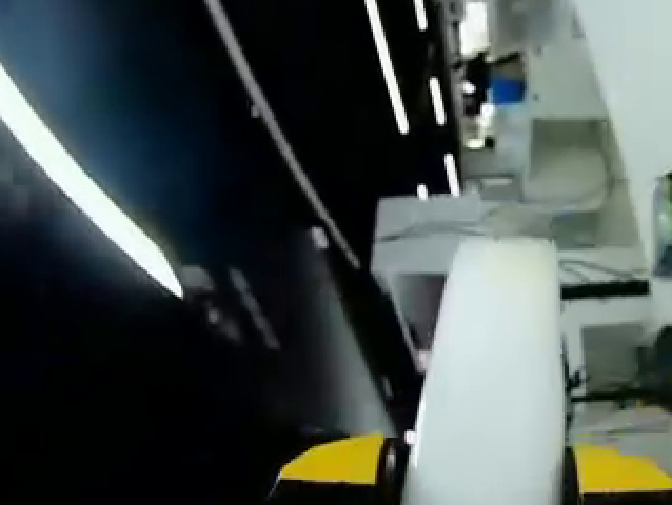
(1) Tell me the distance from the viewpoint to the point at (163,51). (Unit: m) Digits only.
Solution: 2.4
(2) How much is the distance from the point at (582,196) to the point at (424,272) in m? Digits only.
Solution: 3.2
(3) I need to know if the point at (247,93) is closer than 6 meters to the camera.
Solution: Yes
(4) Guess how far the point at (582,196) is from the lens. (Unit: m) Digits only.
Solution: 3.3
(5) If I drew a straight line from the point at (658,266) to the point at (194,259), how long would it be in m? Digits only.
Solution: 0.7
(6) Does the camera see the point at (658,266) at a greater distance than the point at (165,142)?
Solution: No
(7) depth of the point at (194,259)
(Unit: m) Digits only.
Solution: 0.8
